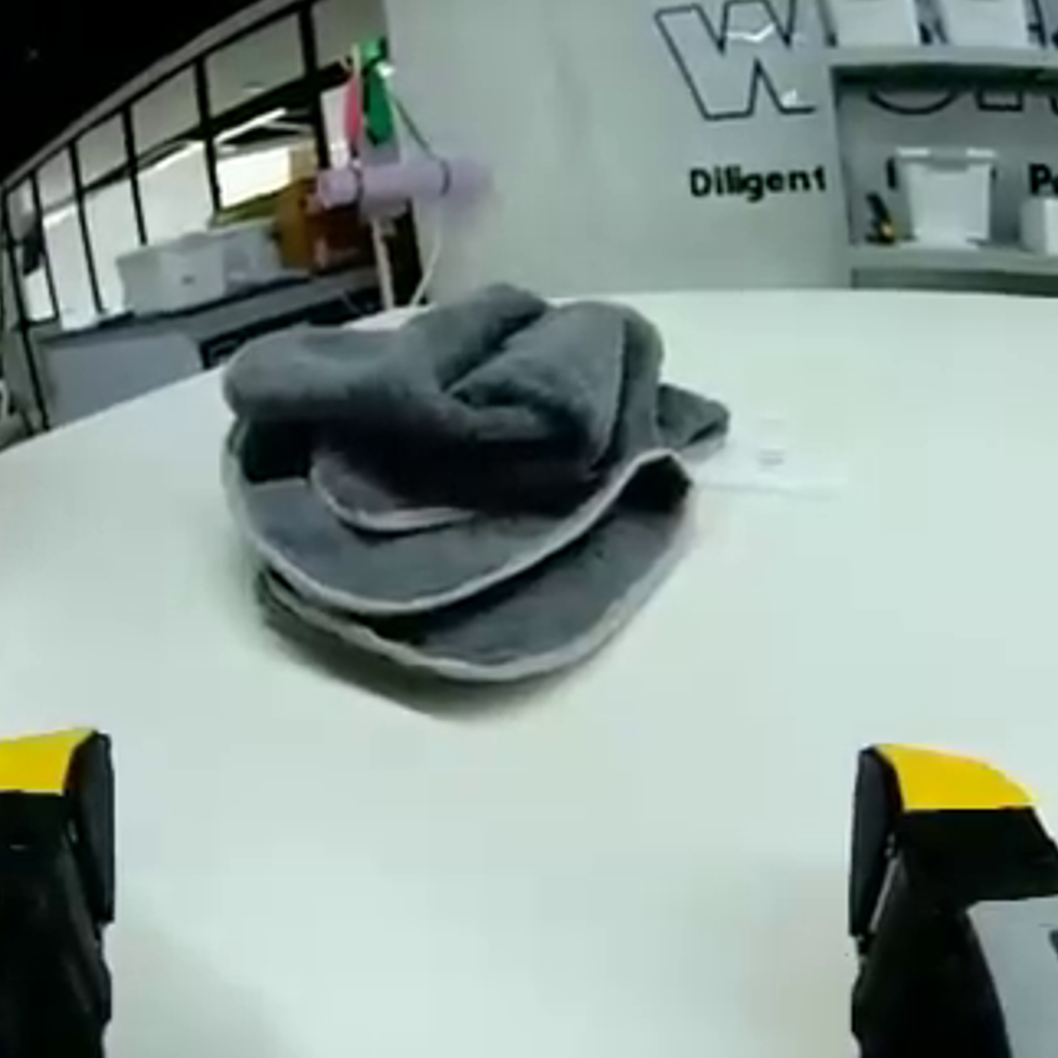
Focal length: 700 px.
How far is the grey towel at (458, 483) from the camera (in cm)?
29.0
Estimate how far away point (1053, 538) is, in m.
0.199
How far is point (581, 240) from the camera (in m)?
2.573
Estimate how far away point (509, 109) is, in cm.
248.6
